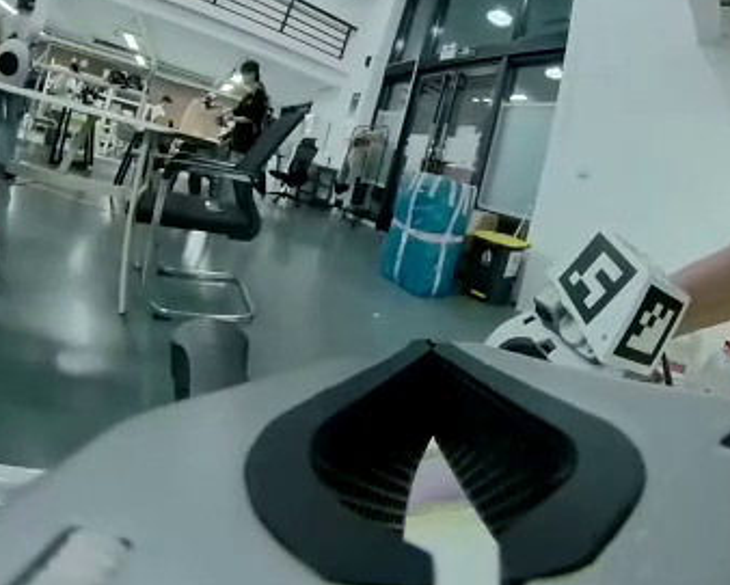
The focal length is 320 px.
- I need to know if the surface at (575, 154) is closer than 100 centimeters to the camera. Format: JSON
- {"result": false}
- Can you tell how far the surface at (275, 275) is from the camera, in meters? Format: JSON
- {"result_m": 2.239}
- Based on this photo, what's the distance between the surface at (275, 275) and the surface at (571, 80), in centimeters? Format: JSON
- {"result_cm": 288.2}
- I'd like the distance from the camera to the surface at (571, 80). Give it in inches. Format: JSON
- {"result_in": 80.3}
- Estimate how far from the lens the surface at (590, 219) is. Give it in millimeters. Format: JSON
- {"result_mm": 2121}
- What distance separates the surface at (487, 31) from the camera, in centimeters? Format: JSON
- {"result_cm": 310.7}
